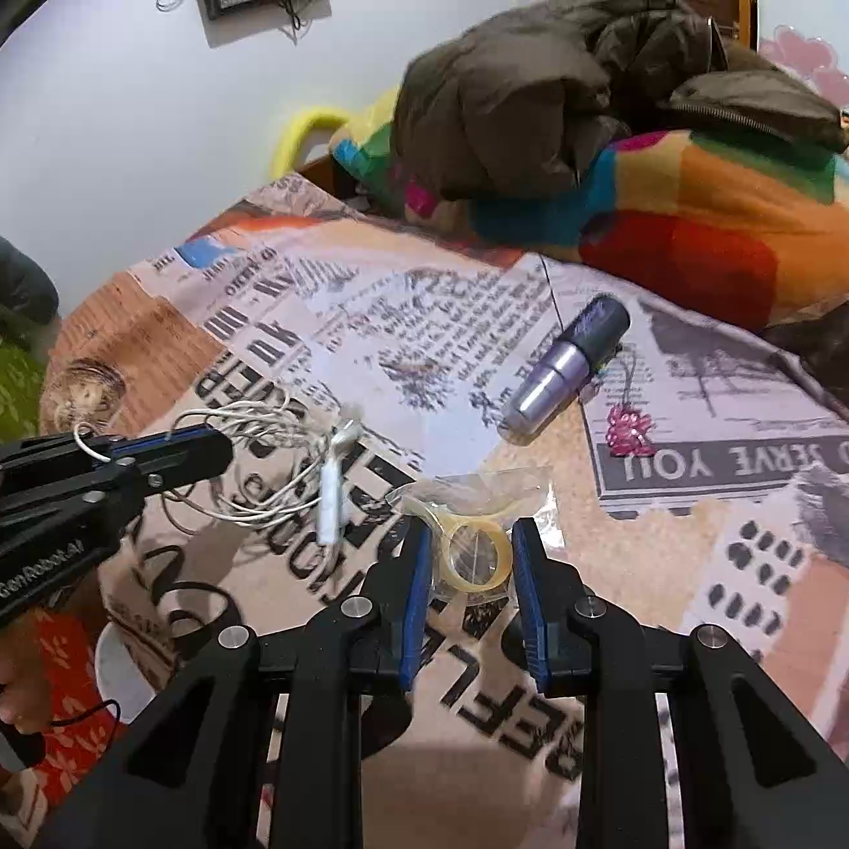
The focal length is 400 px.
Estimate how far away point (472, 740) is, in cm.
11.7
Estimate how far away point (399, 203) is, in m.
0.496
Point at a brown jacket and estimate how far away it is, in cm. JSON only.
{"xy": [543, 98], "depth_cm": 19.5}
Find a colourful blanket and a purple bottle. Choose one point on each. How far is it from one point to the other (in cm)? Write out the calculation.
Colourful blanket: pixel (706, 216), depth ~ 24.5 cm
Purple bottle: pixel (563, 366), depth ~ 18.1 cm
Gap across the image ~ 20.4 cm
Depth gap = 24.5 - 18.1 = 6.4 cm
Straight-line distance = sqrt(gap across the image**2 + depth gap**2) = sqrt(20.4**2 + 6.4**2) = 21.4 cm
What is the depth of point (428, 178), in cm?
30.6
